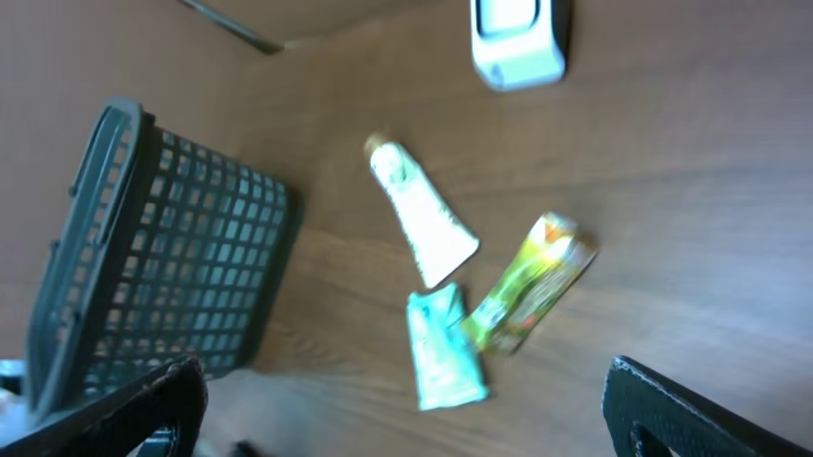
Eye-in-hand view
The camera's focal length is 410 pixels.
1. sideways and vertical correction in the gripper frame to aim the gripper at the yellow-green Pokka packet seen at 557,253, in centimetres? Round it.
It's 13 cm to the right and 9 cm down.
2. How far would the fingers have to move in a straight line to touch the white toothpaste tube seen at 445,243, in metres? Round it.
About 0.38 m.
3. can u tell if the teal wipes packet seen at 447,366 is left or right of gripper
That's right.
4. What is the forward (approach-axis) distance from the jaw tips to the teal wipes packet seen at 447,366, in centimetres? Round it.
Roughly 25 cm.
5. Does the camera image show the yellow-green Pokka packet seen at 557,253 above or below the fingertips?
In the camera image, the yellow-green Pokka packet seen at 557,253 is above the fingertips.
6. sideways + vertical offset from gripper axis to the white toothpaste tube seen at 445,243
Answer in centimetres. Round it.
To line the gripper up with the white toothpaste tube seen at 445,243 in its own frame, it should move 5 cm to the right and 14 cm down.
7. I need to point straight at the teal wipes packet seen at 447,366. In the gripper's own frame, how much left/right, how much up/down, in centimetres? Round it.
The alignment correction needed for the teal wipes packet seen at 447,366 in the gripper frame is 4 cm to the right and 23 cm down.
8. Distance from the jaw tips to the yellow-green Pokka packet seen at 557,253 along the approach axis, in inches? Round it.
About 9 in, forward only.
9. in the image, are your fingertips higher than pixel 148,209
No.
